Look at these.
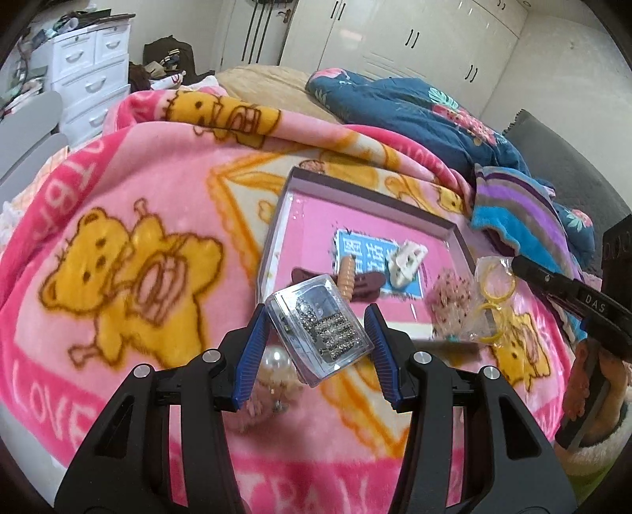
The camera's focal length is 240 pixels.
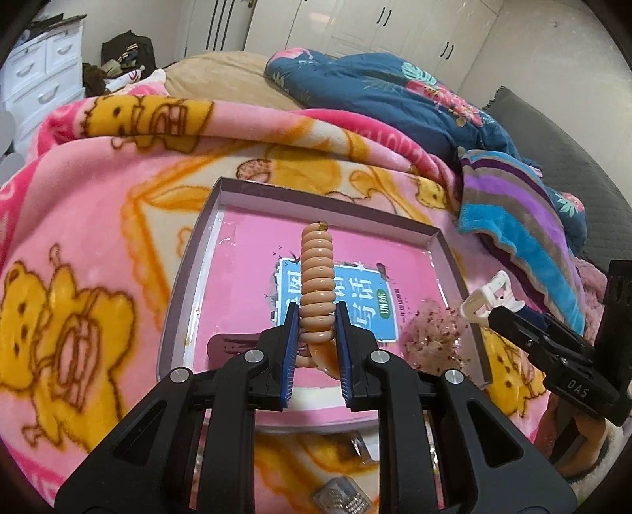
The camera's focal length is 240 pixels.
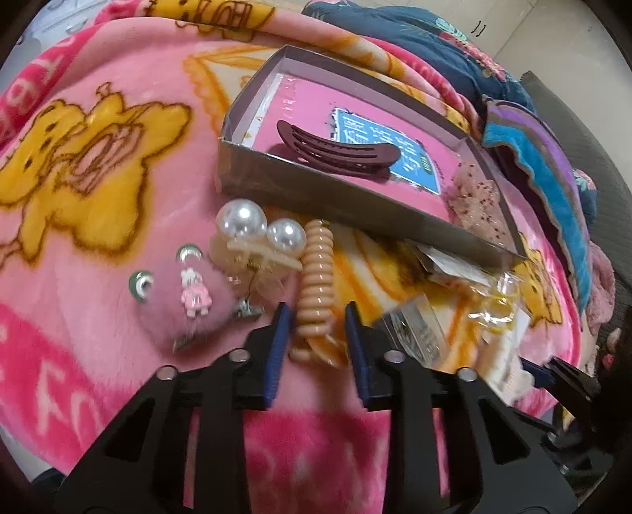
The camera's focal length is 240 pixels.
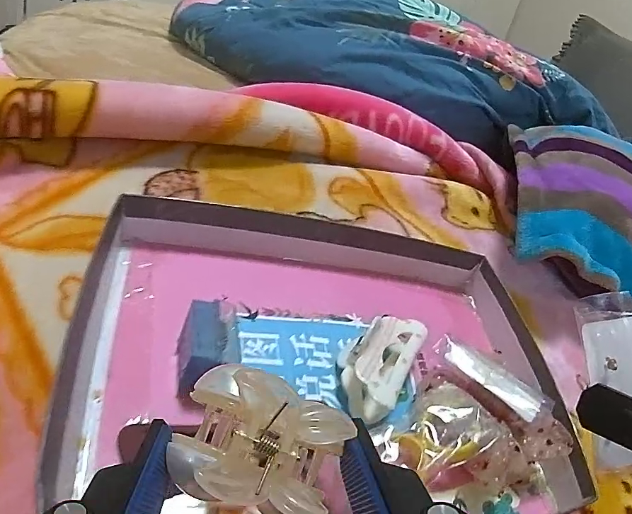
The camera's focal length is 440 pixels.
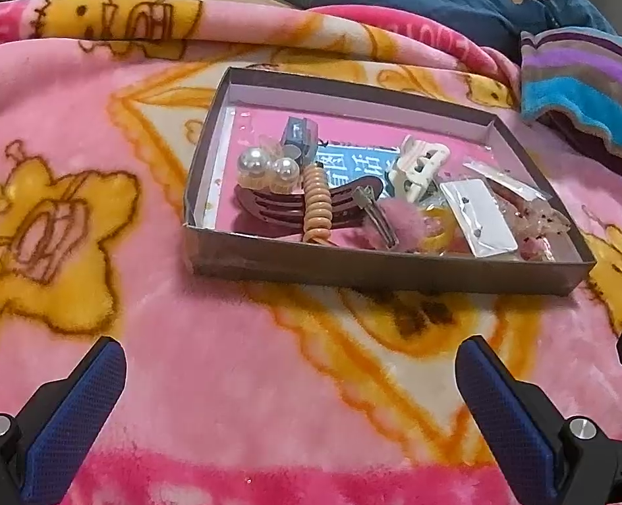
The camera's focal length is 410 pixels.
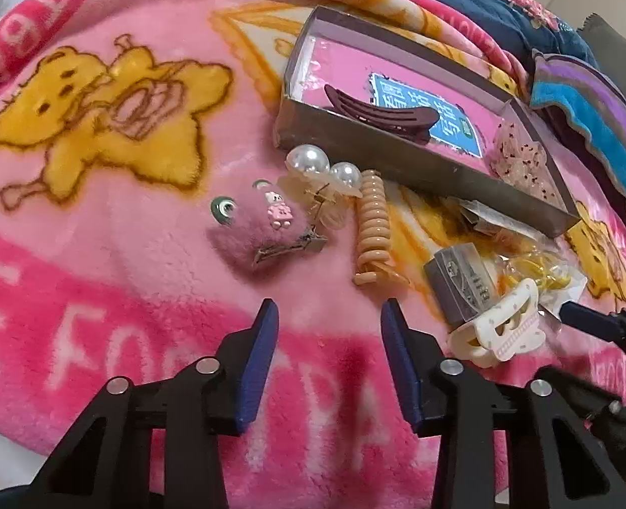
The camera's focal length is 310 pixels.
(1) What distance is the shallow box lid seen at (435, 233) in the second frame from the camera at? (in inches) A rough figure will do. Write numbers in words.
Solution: Thirteen inches.
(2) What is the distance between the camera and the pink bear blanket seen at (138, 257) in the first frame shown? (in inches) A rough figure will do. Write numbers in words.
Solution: Eight inches.
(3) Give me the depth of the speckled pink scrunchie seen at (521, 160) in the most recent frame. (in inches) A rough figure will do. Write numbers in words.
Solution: Nine inches.
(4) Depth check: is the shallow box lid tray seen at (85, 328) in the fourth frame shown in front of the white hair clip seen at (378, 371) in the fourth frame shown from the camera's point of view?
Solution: Yes.
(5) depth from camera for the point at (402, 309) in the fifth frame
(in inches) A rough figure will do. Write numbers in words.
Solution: Ten inches.
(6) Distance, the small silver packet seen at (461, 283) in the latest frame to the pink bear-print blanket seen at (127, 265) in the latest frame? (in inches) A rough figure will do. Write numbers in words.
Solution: Seven inches.
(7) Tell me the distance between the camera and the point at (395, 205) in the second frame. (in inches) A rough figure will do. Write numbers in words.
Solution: Fifteen inches.
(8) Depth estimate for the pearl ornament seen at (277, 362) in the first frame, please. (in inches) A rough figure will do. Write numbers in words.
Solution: Seven inches.
